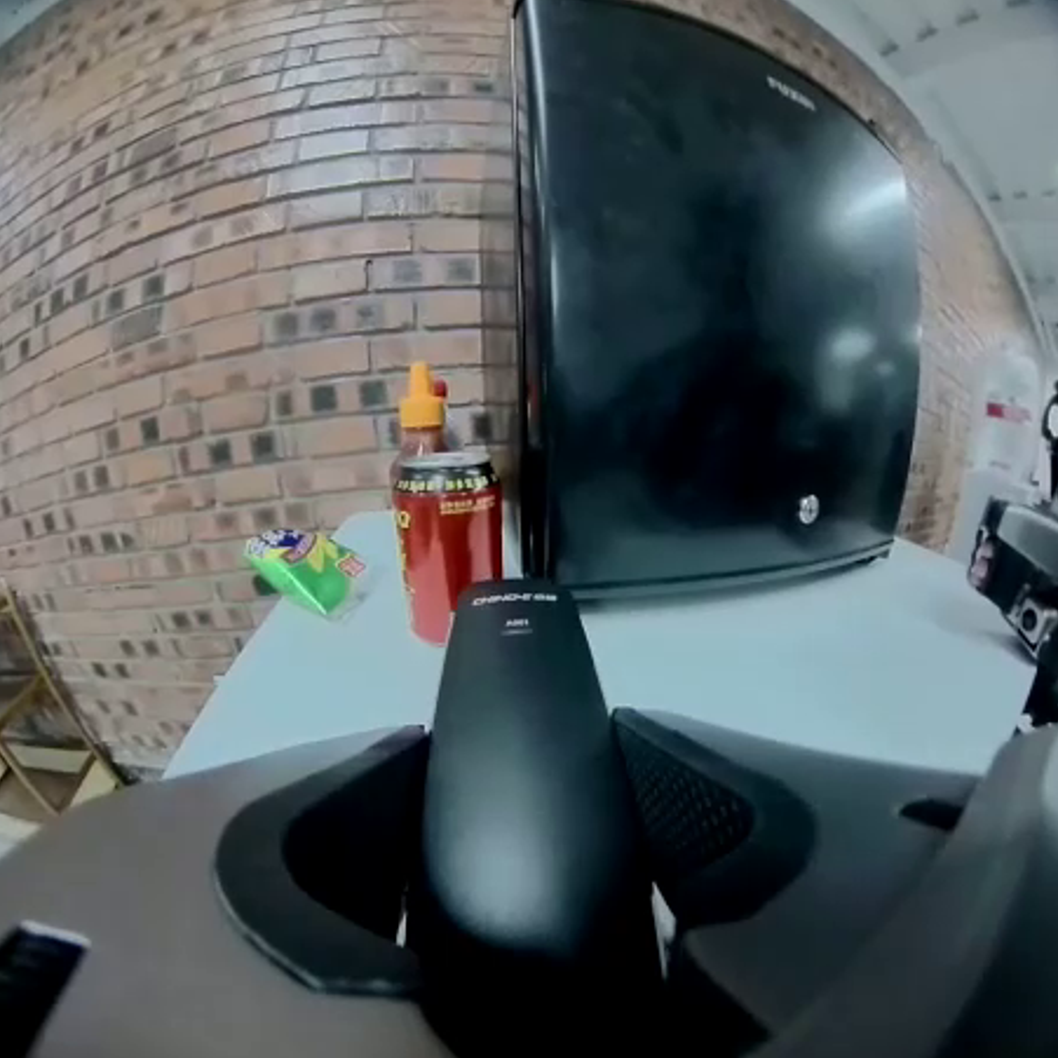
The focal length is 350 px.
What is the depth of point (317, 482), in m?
0.523
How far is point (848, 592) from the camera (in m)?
0.266
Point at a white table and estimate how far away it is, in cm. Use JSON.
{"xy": [819, 660], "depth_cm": 18.8}
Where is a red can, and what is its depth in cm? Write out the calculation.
Location: (451, 543)
Opposite edges: (399, 547), (500, 547)
Apparent size = 500 - 399 = 101 px
Physical size ~ 6.0 cm
Distance = focal length * physical size / apparent size = 350 * 6.0 / 101 = 20.8 cm
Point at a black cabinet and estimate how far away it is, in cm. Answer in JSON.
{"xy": [728, 308], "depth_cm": 17.6}
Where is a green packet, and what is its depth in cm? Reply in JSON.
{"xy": [303, 566], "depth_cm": 25.7}
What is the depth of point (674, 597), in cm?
27.2
